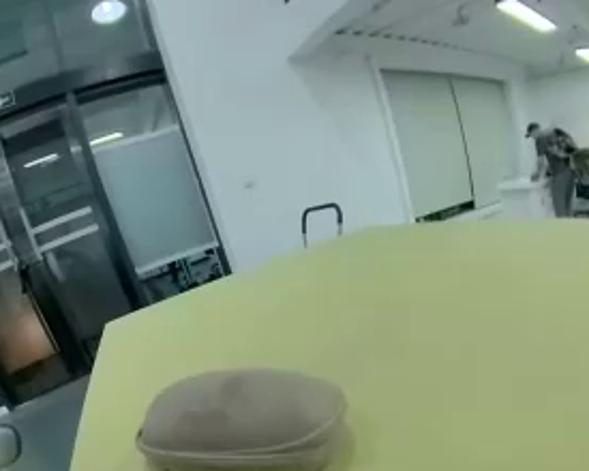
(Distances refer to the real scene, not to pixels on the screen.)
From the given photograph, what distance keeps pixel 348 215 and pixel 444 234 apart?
284.5cm

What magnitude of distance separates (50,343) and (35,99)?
2246mm

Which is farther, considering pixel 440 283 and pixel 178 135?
pixel 178 135

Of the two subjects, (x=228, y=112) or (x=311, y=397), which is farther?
(x=228, y=112)

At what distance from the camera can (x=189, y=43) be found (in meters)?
2.932

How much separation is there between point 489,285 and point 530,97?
670.9 centimetres

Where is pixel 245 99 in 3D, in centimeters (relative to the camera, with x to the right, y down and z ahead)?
(-45.4, -131.8, 314.2)

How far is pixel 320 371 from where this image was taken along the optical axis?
287 millimetres

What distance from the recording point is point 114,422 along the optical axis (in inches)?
10.51

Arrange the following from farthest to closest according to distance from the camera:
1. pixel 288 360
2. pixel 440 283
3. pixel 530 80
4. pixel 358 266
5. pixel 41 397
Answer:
pixel 530 80 → pixel 41 397 → pixel 358 266 → pixel 440 283 → pixel 288 360

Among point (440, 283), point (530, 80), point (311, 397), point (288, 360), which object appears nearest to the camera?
point (311, 397)

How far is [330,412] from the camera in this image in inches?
6.86

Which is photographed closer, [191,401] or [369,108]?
[191,401]

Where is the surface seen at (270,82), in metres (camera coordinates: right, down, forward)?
(-0.219, -1.535, 3.255)

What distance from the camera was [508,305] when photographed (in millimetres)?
324

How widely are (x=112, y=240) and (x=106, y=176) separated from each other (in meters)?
0.619

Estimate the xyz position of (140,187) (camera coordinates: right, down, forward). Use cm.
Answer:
(-145.2, -51.2, 298.7)

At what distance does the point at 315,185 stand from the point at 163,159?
1525 millimetres

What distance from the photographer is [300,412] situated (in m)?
0.171

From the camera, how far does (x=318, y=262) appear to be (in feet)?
2.710

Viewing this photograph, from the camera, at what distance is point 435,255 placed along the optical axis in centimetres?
60.1

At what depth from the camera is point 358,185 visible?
3661mm

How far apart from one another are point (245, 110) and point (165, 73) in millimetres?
873
